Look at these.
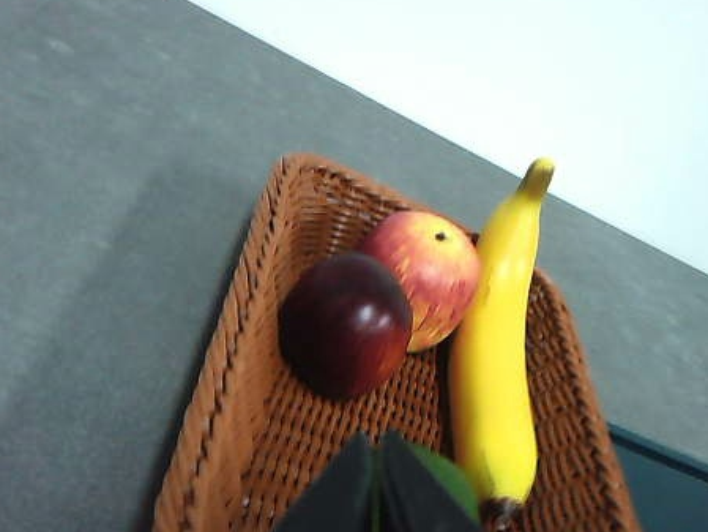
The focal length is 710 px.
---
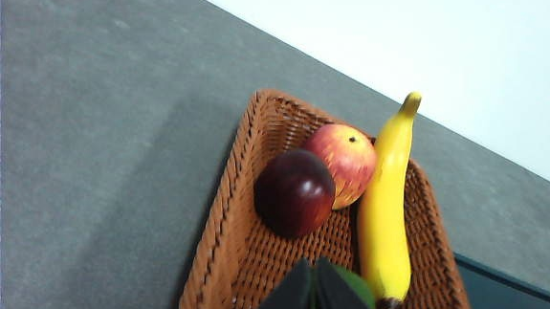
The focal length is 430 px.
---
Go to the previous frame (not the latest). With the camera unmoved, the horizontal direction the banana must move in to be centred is left.
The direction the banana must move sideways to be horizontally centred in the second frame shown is left.
